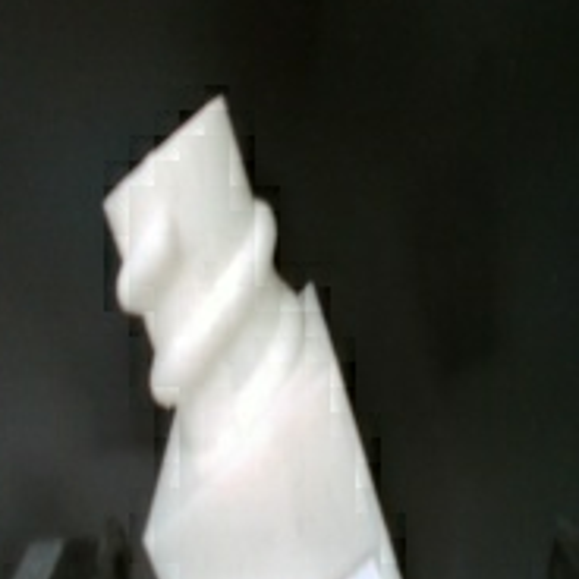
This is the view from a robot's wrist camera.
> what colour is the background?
very dark grey, almost black
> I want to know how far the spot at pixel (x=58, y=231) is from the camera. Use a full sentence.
The estimated depth of the spot at pixel (x=58, y=231) from the camera is 0.094 m.
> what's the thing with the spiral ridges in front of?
a plain dark backdrop
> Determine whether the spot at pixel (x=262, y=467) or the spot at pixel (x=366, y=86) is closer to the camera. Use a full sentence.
Out of the spot at pixel (x=262, y=467) and the spot at pixel (x=366, y=86), closest to the camera is the spot at pixel (x=262, y=467).
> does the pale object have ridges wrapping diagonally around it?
yes, it does
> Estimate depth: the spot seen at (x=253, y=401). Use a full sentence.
In this image, the depth of the spot seen at (x=253, y=401) is roughly 0.076 m.
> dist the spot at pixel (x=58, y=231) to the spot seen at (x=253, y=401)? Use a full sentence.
The segment joining the spot at pixel (x=58, y=231) and the spot seen at (x=253, y=401) has a length of 0.044 m.
